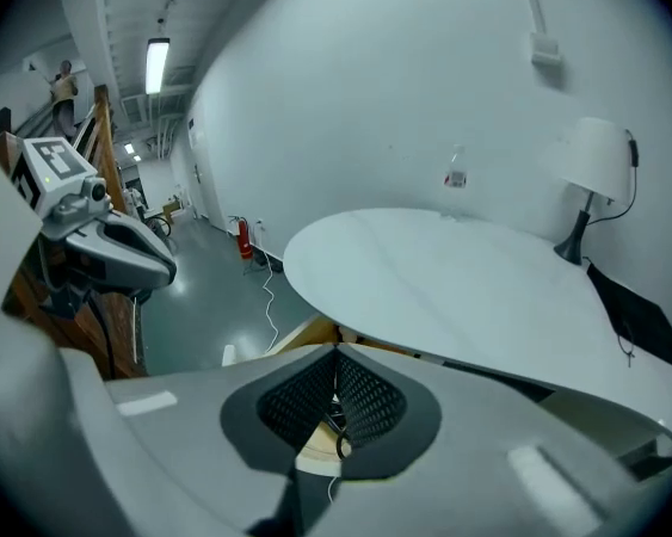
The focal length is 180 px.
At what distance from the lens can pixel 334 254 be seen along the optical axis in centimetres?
37.1

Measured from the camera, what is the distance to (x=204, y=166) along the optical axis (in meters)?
2.086

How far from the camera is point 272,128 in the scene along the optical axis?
94.1cm

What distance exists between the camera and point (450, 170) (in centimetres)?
41.9

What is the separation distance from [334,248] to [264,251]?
1560mm

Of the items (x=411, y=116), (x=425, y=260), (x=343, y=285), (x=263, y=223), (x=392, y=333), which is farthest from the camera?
(x=263, y=223)

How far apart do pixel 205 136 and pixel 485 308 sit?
3037 mm

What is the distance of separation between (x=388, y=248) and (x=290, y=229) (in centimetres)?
104.5

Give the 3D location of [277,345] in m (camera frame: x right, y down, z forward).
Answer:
(-0.119, 0.159, 0.348)

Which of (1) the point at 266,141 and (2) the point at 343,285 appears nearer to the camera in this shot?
(2) the point at 343,285

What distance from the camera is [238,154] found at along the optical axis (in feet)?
4.472

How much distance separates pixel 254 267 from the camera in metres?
1.699

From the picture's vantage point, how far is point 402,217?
20.99 inches

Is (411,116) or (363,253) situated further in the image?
(411,116)

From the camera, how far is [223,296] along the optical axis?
135.7 cm

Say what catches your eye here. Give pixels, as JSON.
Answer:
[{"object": "cord", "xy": [339, 432]}]

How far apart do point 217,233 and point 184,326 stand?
6.101 ft

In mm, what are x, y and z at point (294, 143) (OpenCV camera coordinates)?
(-244, -720, 889)
